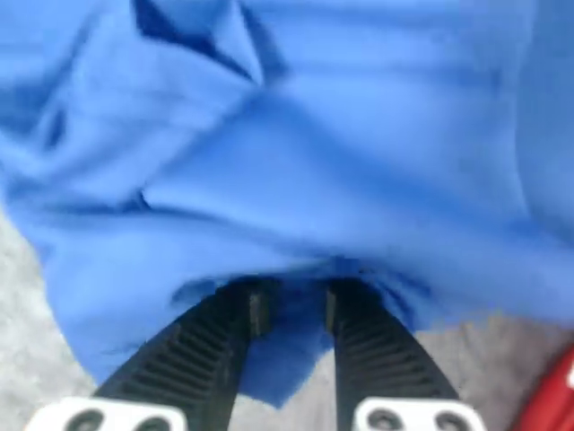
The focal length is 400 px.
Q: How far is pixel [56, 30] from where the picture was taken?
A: 9.0 centimetres
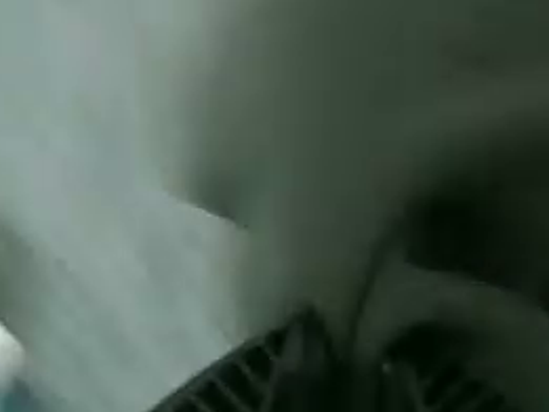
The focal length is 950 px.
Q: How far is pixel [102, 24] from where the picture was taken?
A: 31.8 centimetres
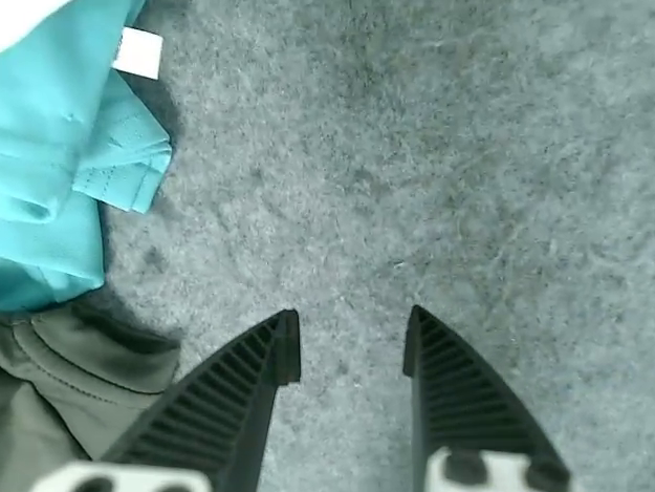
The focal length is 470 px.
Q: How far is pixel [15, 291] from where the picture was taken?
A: 20.1 centimetres
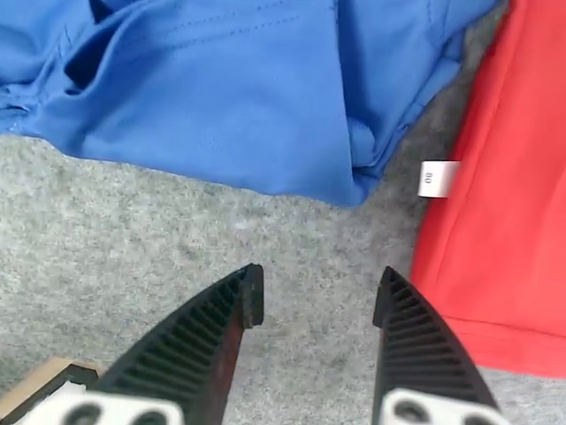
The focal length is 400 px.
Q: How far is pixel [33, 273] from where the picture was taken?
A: 18.6 centimetres
